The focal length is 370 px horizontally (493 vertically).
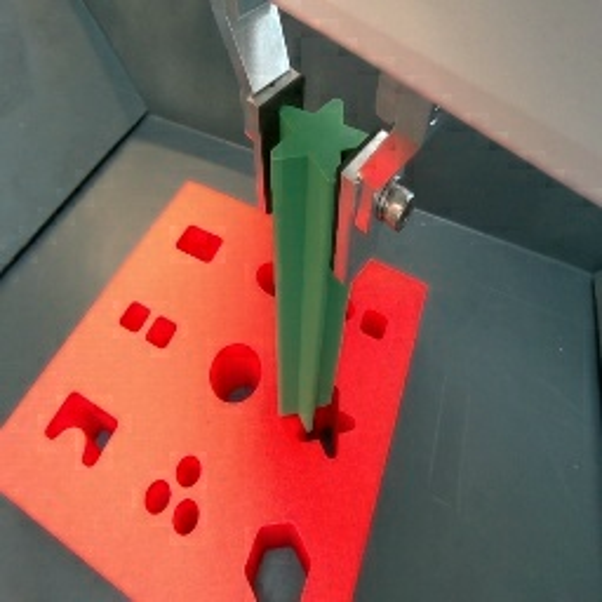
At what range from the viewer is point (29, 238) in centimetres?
37.3

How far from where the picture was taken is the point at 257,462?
227 millimetres

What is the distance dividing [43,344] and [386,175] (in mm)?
330

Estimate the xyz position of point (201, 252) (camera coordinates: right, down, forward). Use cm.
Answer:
(-8.4, -3.2, 33.0)

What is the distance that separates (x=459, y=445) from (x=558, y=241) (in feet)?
0.67

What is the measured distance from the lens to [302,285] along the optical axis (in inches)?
6.33

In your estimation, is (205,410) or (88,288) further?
(88,288)

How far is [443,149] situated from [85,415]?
35.6 cm

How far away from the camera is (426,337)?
12.97 inches

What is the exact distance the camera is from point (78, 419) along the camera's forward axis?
25.5 cm

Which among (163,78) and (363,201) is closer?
(363,201)

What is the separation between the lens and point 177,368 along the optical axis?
0.26 m

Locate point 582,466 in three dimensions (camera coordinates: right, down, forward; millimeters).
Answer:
(219, 95, 277)

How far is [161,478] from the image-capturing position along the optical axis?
0.22 meters

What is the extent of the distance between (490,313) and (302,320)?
0.814 ft

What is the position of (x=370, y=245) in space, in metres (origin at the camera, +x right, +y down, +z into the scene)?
(0.027, -0.015, 0.130)

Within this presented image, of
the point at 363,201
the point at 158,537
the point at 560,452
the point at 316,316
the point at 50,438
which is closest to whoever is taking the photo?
the point at 363,201

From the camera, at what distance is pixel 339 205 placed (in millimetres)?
122

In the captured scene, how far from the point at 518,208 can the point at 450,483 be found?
0.726 feet

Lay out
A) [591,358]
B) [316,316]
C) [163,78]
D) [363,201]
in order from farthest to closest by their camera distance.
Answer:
[163,78] → [591,358] → [316,316] → [363,201]

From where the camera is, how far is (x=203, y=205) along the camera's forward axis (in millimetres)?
332
